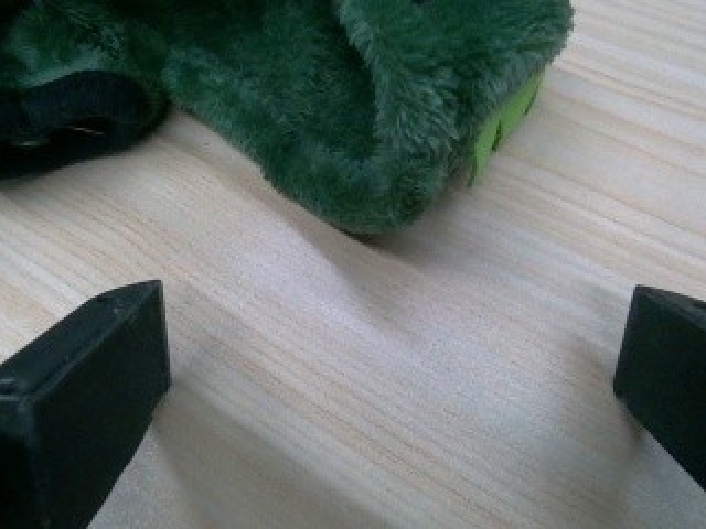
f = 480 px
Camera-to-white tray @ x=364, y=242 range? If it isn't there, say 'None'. None
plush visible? yes
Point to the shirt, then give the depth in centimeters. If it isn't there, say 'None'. None
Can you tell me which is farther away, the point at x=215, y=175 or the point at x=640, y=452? the point at x=215, y=175
